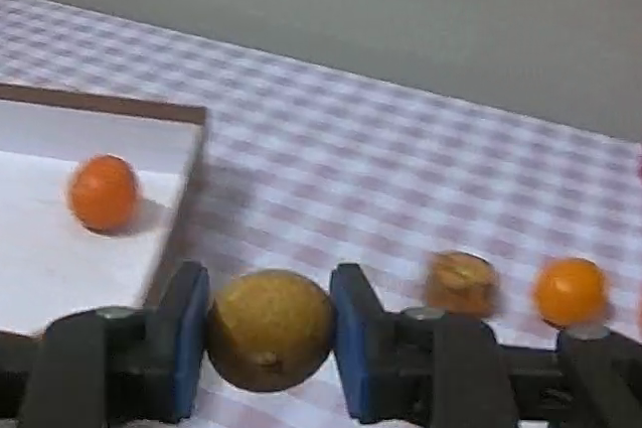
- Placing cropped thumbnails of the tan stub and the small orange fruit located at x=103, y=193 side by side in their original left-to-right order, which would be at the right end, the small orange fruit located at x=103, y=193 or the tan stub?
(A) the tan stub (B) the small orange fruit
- A
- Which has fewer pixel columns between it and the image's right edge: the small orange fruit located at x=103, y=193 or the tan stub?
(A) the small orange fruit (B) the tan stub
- B
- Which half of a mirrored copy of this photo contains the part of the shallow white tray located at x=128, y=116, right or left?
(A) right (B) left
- A
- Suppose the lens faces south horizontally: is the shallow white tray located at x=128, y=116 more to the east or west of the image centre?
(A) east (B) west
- A
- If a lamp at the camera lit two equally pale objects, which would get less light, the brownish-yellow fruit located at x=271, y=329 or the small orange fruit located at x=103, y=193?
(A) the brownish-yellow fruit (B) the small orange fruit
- B
